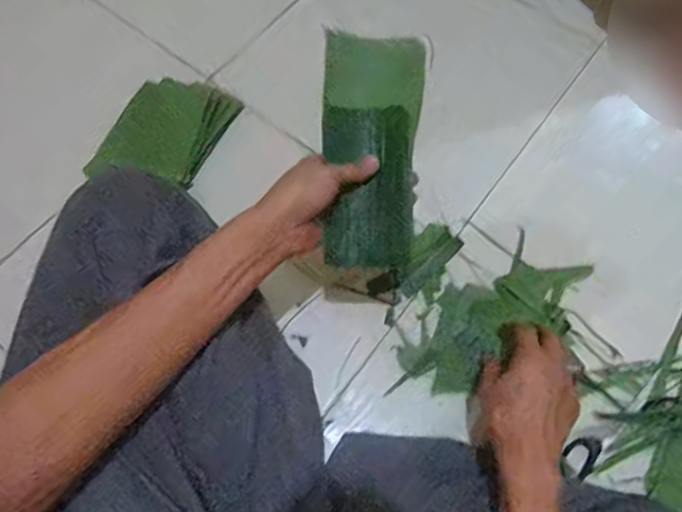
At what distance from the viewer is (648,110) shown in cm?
71.0

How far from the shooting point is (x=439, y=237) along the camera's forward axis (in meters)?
0.643

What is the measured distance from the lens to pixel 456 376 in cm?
58.5

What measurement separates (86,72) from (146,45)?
0.085 meters

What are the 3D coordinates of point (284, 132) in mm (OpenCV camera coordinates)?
(-70, -154, 688)

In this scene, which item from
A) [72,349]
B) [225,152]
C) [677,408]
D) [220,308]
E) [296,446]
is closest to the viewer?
[72,349]

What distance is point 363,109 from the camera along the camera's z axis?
497 millimetres

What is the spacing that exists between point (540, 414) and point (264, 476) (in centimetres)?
24.1

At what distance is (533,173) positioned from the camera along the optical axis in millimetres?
681

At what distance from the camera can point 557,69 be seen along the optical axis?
2.302 ft

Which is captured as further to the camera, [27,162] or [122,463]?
[27,162]

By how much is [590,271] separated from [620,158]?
170 mm

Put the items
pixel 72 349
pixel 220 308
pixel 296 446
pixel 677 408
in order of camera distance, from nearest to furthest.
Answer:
pixel 72 349
pixel 220 308
pixel 296 446
pixel 677 408

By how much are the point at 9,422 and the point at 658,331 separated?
2.015 feet

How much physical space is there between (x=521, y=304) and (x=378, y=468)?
0.232m

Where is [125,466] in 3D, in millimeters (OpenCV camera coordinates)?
(-164, 160, 437)

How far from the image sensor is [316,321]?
2.010ft

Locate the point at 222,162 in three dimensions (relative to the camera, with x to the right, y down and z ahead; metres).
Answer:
(-0.144, -0.115, 0.679)

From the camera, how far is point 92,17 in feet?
2.316

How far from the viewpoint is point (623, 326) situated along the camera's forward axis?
610 mm

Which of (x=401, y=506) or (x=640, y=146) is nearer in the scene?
(x=401, y=506)

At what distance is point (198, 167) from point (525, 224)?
1.322 ft

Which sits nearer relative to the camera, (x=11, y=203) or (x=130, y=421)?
(x=130, y=421)
